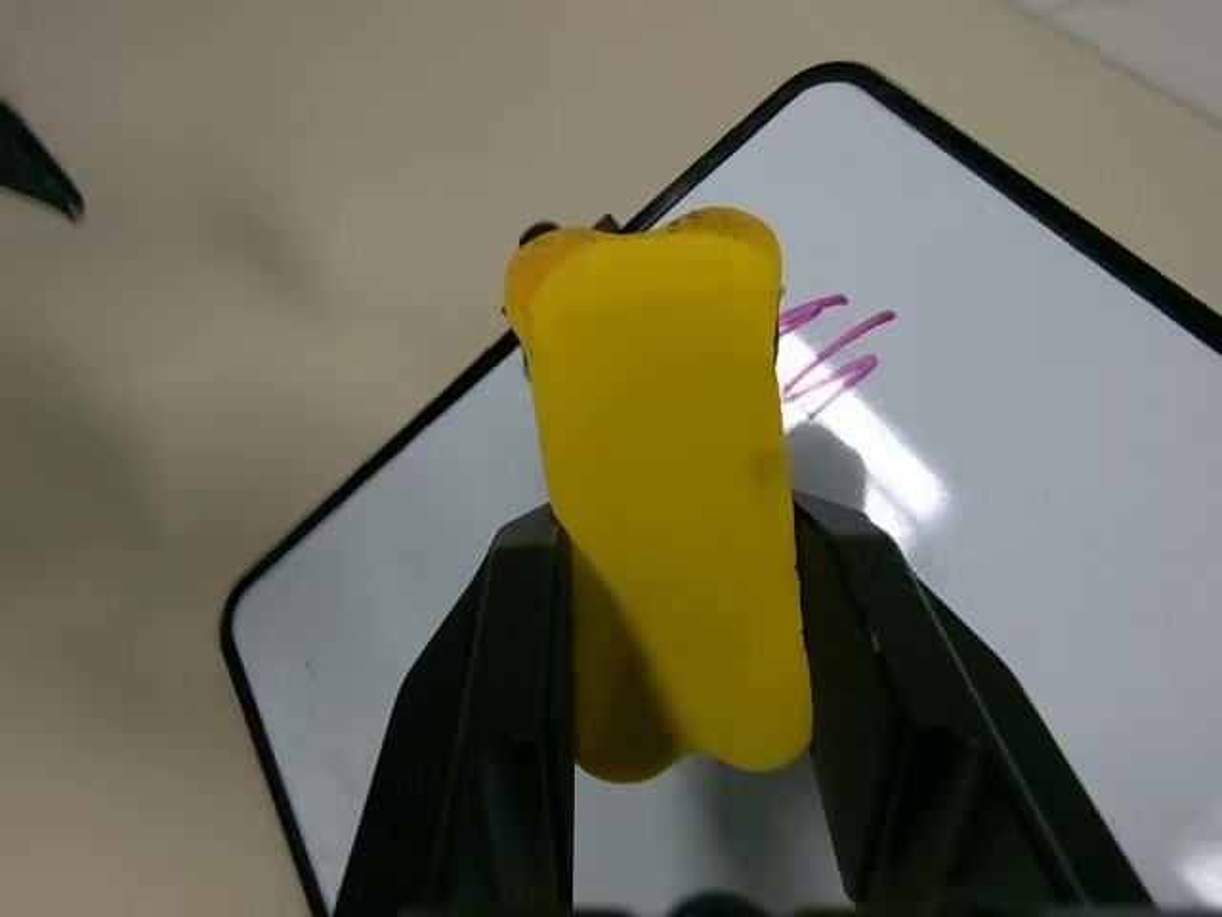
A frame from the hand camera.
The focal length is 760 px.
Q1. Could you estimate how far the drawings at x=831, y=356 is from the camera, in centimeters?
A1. Somewhere near 14.4 centimeters.

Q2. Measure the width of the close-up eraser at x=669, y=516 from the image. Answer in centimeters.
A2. Roughly 2.6 centimeters.

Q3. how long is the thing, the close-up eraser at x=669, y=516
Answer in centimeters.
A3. Around 6.0 centimeters long.

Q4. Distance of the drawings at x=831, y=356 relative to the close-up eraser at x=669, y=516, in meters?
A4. Approximately 0.075 meters.

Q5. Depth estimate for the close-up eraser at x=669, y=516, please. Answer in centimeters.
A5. Roughly 8.4 centimeters from the viewpoint.

